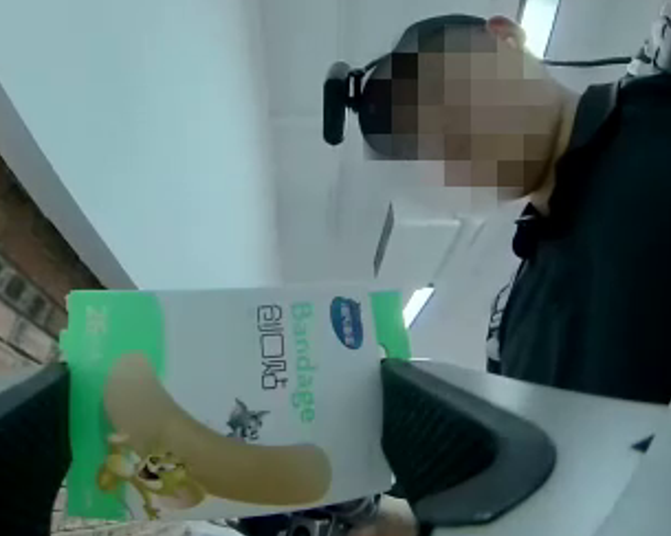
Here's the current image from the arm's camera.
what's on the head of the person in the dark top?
a dark cap or headgear with a black device on the front
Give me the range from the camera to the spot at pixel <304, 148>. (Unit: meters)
2.46 m from the camera.
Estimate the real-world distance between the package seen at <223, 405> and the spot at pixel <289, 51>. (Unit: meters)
It comes to 2.17 m.
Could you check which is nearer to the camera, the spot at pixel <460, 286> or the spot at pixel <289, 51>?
Closer: the spot at pixel <289, 51>
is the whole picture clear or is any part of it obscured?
the person's face is pixelated, and the rest looks a bit soft.
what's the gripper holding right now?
it's holding a white and green box of bandages between its two black jaws.
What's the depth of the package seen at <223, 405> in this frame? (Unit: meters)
0.09 m, roughly.
